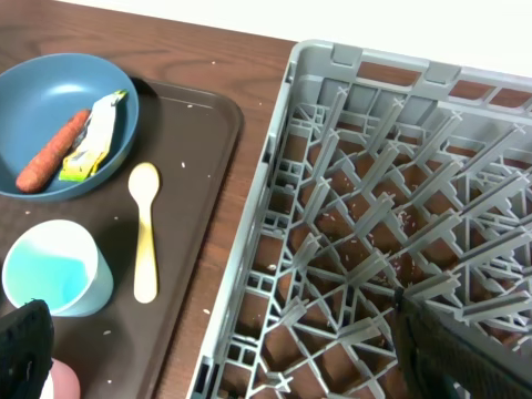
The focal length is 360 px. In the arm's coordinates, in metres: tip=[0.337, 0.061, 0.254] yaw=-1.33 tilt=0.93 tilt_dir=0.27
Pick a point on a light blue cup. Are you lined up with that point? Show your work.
Light blue cup: at (57, 270)
Where the gripper would land, going straight down: (228, 376)
Offset right in the picture ~ -0.153 m
Offset up in the picture ~ 0.084 m
Picture right, in the arm's axes = (cos(yaw), sin(yaw)) = (cos(-1.33), sin(-1.33)) = (0.238, -0.971)
Picture up, in the arm's axes = (-sin(yaw), cos(yaw)) = (0.971, 0.238)
Move = offset right * picture right + offset up * picture up = -0.153 * (0.238, -0.971) + 0.084 * (0.971, 0.238) = (0.045, 0.169) m
Target = tip + move = (0.337, 0.061) + (0.045, 0.169) = (0.382, 0.230) m
Distance to move = sqrt(0.045**2 + 0.169**2) = 0.175 m
Lined up (within 0.02 m)? 0.175 >= 0.02, so no
